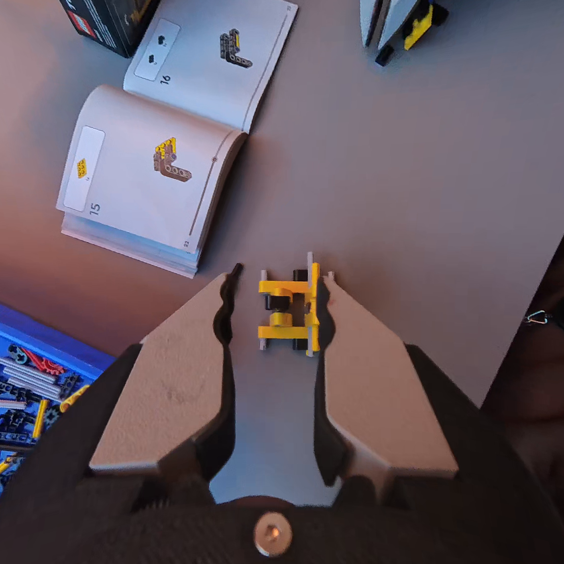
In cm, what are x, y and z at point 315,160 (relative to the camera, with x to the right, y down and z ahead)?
(2.6, -9.1, 25.6)

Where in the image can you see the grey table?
[412,173]

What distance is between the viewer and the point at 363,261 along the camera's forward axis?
24.2 cm

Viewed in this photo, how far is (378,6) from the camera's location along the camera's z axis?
0.25m

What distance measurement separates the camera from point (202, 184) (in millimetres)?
214

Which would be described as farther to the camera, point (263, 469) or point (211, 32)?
point (211, 32)

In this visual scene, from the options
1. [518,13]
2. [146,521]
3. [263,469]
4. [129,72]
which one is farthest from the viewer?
[518,13]

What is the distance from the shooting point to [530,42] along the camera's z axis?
28.9 cm

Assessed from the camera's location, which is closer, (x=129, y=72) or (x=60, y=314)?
(x=60, y=314)

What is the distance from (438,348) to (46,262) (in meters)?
0.28

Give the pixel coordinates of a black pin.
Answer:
[236, 269]

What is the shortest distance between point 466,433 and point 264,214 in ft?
0.66

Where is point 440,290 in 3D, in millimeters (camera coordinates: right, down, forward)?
(117, 7, 241)

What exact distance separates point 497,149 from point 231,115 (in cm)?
20.8

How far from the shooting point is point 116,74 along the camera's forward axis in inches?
10.25

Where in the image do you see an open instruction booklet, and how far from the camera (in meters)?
(175, 131), 0.220 meters

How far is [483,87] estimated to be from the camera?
0.911ft

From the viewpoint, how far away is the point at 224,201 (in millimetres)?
245

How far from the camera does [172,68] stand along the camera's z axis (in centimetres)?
25.9

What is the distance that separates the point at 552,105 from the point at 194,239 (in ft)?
1.00
